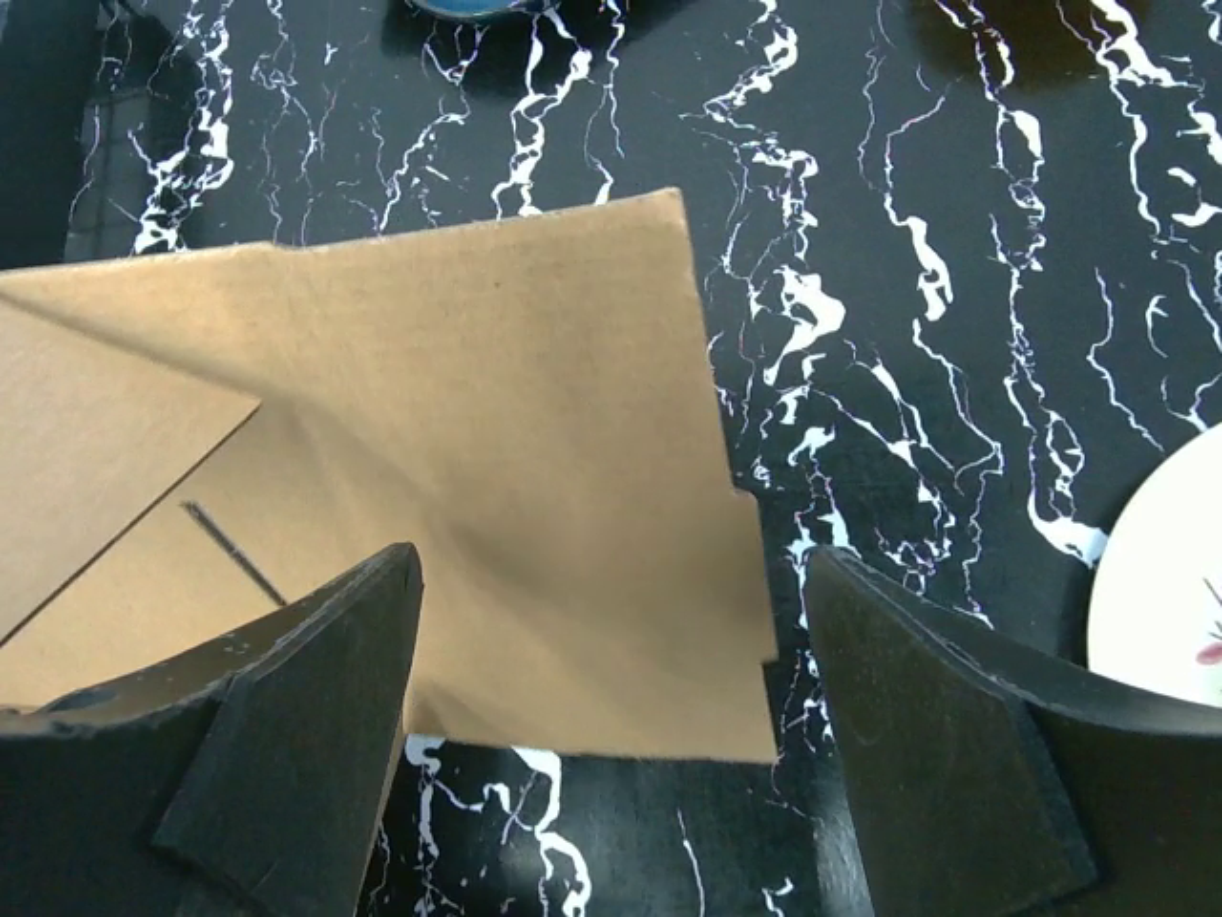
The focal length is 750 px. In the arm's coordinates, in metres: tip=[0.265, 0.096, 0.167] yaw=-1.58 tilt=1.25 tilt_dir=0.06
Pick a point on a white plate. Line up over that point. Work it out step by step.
White plate: pixel (1156, 597)
Going straight down, the gripper lands at: (705, 656)
Gap right in the image ≈ 0.159 m
Gap up in the image ≈ 0.012 m
Image right, in the arm's axes = (cos(yaw), sin(yaw)) = (cos(-1.58), sin(-1.58)) = (-0.009, -1.000)
Image up, in the arm's axes = (-sin(yaw), cos(yaw)) = (1.000, -0.009)
Move = gap right × image right + gap up × image up = 0.159 × (-0.009, -1.000) + 0.012 × (1.000, -0.009) = (0.011, -0.159) m
New position = tip + move = (0.265, 0.096) + (0.011, -0.159) = (0.276, -0.063) m
Length of the move = √(0.011² + (-0.159)²) = 0.159 m
Lined up before moving (within 0.02 m)? 0.159 ≥ 0.02, so no
